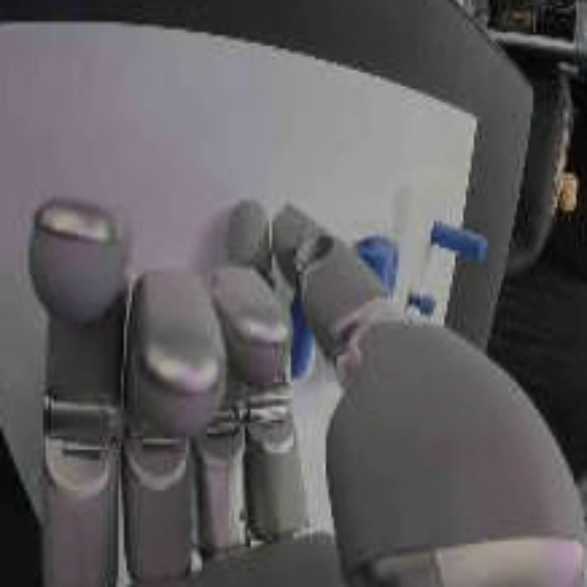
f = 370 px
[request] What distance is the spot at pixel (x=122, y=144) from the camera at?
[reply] 99 mm
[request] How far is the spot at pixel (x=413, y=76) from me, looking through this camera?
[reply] 211 mm
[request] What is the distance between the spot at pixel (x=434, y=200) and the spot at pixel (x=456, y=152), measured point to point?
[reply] 54 mm
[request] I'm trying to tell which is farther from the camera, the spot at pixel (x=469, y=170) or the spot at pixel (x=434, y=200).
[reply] the spot at pixel (x=469, y=170)
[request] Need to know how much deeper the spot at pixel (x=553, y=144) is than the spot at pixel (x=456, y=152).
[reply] 879 mm
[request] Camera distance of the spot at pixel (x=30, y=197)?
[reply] 83 mm
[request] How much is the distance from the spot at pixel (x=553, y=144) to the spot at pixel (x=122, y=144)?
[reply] 1585 mm
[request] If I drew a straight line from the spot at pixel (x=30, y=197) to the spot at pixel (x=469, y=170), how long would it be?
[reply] 366 mm
